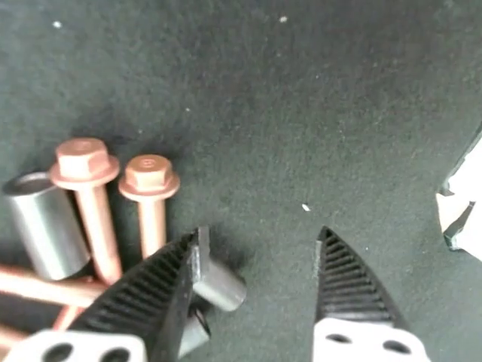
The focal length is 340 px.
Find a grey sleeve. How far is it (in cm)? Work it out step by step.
Location: (44, 225)
Edge pixels: (29, 174), (65, 277)
Size in pixels = sqrt((65 - 29)**2 + (277 - 174)**2) = 109 px
Actual size ~ 4.3 cm
Depth = focal length * actual size / size in pixels = 340 * 4.3 / 109 = 13.4 cm
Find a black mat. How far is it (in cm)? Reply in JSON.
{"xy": [302, 99], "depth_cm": 15.1}
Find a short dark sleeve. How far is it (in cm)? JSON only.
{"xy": [220, 283], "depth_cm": 16.6}
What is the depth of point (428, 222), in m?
0.22
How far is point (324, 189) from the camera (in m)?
0.18
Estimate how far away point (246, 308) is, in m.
0.20
